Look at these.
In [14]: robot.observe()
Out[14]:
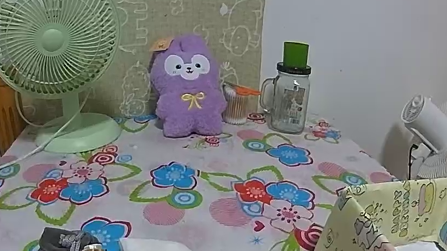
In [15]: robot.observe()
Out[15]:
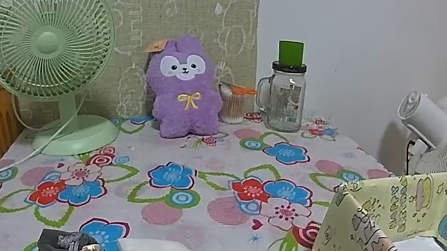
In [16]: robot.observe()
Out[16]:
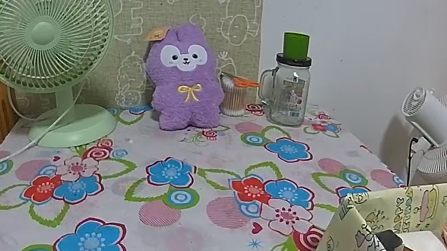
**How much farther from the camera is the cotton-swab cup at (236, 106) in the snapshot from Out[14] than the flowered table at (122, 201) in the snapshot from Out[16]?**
26.2 cm

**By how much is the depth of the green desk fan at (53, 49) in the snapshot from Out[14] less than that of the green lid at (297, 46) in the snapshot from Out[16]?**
12.7 cm

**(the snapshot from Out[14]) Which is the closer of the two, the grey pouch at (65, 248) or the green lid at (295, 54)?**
the grey pouch

